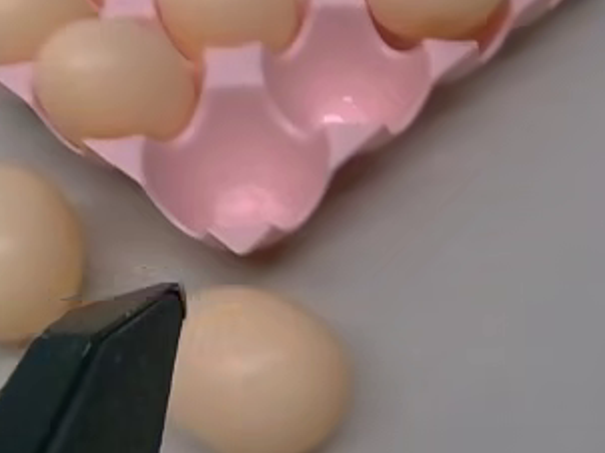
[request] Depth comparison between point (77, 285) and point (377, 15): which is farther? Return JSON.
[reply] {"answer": "point (377, 15)"}
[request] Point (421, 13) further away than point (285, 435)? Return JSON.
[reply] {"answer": true}
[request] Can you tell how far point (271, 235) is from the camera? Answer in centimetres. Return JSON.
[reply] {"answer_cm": 20.3}
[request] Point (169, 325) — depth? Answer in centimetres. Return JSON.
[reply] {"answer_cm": 9.8}
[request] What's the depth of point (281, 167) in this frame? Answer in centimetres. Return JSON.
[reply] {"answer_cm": 22.3}
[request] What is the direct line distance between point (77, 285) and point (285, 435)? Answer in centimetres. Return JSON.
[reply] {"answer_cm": 7.1}
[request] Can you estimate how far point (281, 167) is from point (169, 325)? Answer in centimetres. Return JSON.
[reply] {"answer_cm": 12.9}
